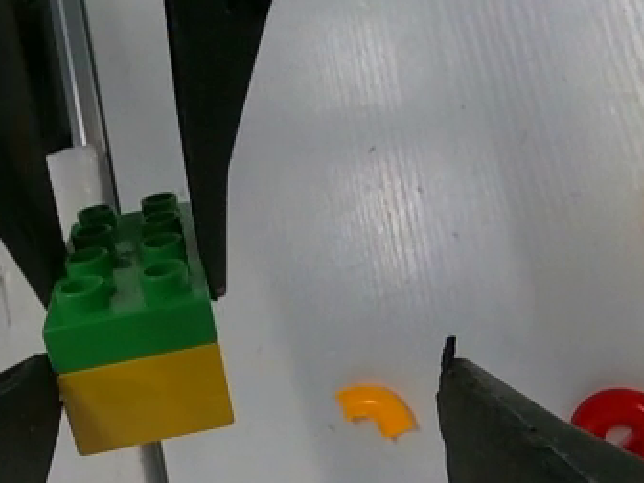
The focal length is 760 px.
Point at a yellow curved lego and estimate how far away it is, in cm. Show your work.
Position in the image: (363, 403)
Edge pixels: (341, 391), (415, 427)
Size in pixels = √((415 − 341)² + (427 − 391)²) = 82 px
True size ≈ 4.2 cm
Depth = focal length × true size / size in pixels = 760 × 4.2 / 82 = 38.9 cm
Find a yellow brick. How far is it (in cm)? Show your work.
Position in the image: (146, 399)
Edge pixels: (67, 416), (227, 383)
Size in pixels = √((227 − 67)² + (416 − 383)²) = 163 px
True size ≈ 3.1 cm
Depth = focal length × true size / size in pixels = 760 × 3.1 / 163 = 14.5 cm
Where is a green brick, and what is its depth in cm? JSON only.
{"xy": [133, 298], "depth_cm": 14.3}
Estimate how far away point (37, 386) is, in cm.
13.5
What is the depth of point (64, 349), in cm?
13.8
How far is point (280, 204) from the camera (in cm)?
42.0
